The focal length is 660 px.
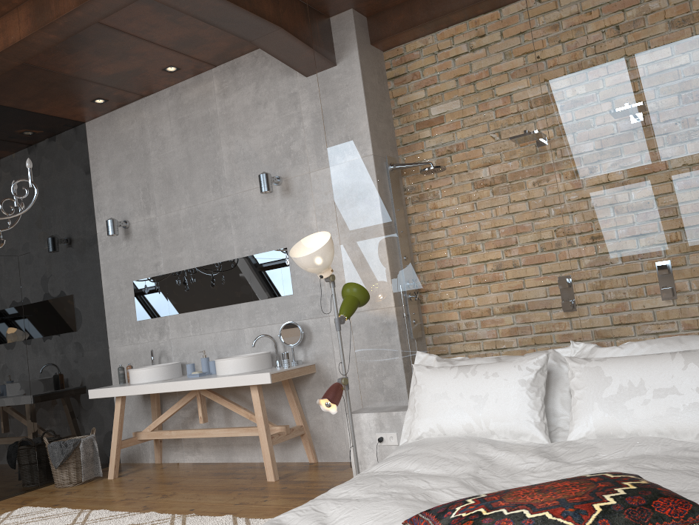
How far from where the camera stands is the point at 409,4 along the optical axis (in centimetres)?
398

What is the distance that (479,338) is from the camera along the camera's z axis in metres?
3.74

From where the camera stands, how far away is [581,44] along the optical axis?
3448 millimetres

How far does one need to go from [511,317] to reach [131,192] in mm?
4044

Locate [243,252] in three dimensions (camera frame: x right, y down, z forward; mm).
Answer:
(-884, -87, 5488)

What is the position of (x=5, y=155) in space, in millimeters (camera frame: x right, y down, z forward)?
(-3041, -942, 5801)

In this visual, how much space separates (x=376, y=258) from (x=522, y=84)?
133 cm

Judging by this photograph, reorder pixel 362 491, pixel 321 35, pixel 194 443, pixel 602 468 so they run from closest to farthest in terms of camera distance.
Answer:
pixel 602 468, pixel 362 491, pixel 321 35, pixel 194 443

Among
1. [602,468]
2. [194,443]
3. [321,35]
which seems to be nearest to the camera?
[602,468]

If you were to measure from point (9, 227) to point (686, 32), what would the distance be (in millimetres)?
4226

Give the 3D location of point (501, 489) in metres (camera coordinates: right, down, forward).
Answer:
(0.56, 0.84, 2.43)

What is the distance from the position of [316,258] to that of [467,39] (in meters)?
1.54

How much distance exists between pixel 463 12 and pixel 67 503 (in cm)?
437

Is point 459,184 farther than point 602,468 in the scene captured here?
Yes

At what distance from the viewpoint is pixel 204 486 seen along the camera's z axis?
4.81 metres

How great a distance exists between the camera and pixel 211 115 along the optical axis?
568cm

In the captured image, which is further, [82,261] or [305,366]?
[82,261]

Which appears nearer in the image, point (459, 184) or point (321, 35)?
point (459, 184)

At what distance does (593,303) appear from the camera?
342cm

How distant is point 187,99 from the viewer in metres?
5.83

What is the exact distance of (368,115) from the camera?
413 cm

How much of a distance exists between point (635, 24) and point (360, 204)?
5.98 ft

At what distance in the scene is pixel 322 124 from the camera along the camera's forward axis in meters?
5.08
